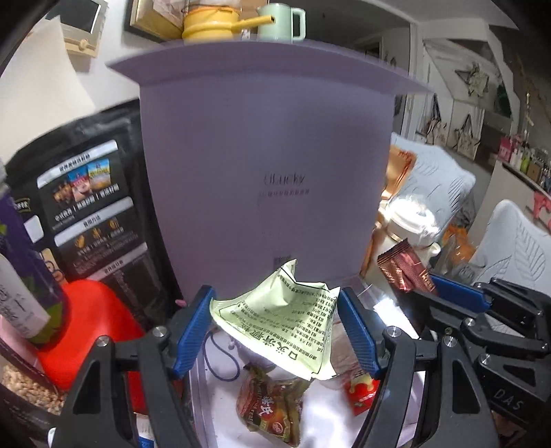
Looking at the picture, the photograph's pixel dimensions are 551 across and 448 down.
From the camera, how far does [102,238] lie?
140mm

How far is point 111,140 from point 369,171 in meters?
0.240

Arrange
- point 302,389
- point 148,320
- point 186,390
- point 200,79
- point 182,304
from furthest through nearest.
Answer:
point 182,304
point 148,320
point 186,390
point 302,389
point 200,79

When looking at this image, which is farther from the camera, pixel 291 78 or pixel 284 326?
pixel 291 78

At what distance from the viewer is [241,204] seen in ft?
0.566

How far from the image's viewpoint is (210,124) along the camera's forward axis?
13.3 centimetres

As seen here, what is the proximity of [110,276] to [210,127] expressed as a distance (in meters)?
0.161

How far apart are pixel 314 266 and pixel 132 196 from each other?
0.201m

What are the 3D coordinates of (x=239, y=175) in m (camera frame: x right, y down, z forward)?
(-0.027, -0.045, 0.160)

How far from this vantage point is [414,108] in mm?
1262

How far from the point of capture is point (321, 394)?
0.183m

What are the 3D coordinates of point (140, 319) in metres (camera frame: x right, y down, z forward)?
(-0.151, 0.097, 0.188)

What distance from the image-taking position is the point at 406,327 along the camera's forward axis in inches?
8.98

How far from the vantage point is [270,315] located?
10.0 cm

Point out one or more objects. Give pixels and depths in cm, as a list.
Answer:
- green packet (282, 324): 9.8 cm
- open lilac box (262, 172): 16.2 cm

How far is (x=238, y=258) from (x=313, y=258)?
0.081 meters

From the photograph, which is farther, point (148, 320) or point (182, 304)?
point (182, 304)

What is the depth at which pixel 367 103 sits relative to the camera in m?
0.146
